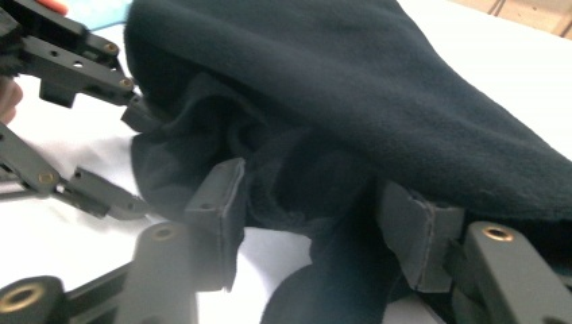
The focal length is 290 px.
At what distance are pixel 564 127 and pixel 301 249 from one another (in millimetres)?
218

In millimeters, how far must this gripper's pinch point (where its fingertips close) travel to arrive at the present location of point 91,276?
119

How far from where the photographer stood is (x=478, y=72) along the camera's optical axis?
0.858 ft

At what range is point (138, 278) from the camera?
55mm

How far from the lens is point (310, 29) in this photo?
0.097 metres

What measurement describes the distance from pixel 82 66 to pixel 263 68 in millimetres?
125

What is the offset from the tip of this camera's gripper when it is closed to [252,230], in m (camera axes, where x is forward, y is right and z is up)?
(0.047, -0.026, -0.031)

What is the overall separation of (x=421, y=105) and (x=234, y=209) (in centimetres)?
5.7

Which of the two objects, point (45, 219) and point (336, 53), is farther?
point (45, 219)

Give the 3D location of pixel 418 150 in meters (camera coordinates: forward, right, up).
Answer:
(0.073, 0.033, 0.003)

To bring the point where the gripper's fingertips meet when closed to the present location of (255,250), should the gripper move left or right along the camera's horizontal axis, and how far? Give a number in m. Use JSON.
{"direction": "left", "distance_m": 0.024}

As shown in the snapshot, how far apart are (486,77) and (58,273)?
33.5 cm

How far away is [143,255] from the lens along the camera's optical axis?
6.1 cm

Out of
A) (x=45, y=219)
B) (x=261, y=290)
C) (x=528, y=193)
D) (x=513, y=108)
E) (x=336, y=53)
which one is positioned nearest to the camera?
(x=528, y=193)

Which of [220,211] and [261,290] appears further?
[261,290]

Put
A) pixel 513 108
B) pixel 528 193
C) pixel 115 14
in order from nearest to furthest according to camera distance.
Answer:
pixel 528 193 → pixel 513 108 → pixel 115 14

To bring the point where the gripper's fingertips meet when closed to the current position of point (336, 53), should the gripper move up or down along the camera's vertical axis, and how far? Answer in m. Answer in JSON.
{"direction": "up", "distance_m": 0.041}

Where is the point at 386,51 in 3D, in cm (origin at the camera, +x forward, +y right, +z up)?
(9.3, 3.2, 3.5)

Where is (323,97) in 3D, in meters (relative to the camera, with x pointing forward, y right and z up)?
(0.081, 0.010, 0.017)

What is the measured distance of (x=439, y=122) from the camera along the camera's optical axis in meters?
0.076

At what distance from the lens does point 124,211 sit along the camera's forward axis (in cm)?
14.8

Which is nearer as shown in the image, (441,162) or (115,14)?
(441,162)

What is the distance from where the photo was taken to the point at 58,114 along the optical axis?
21.9cm

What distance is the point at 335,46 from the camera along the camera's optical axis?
3.70 inches

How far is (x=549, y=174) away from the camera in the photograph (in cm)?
7.0

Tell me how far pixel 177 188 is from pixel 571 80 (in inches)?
13.04
